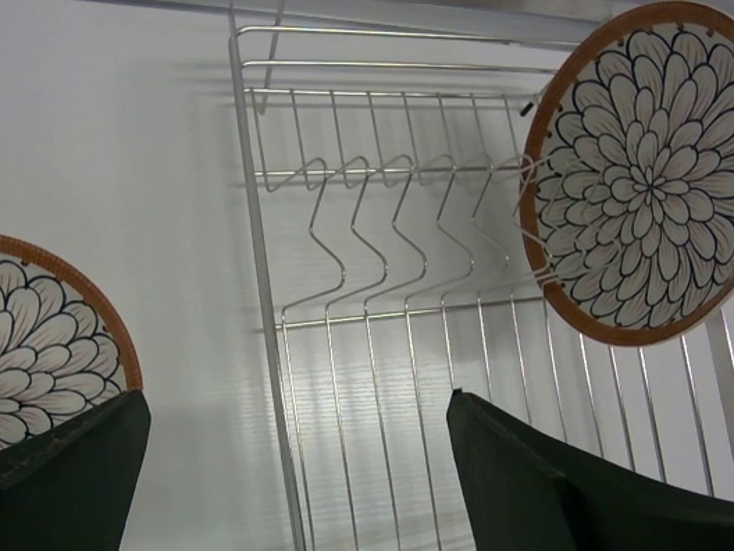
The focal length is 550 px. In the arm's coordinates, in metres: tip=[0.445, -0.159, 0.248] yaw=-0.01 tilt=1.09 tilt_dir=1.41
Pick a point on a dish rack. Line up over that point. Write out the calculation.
Dish rack: at (384, 138)
Going straight down, the gripper lands at: (214, 426)
Offset right in the image ≈ 0.127 m
Offset up in the image ≈ 0.225 m
Image right, in the arm's axes = (cos(yaw), sin(yaw)) = (cos(-0.01), sin(-0.01)) = (1.000, -0.010)
Image up, in the arm's axes = (-sin(yaw), cos(yaw)) = (0.010, 1.000)
Move = offset right × image right + offset up × image up = 0.127 × (1.000, -0.010) + 0.225 × (0.010, 1.000) = (0.129, 0.224) m
Target = tip + move = (0.445, -0.159) + (0.129, 0.224) = (0.574, 0.065) m
Length of the move = √(0.129² + 0.224²) = 0.258 m
Lined up to begin with (within 0.02 m)? 0.258 ≥ 0.02, so no
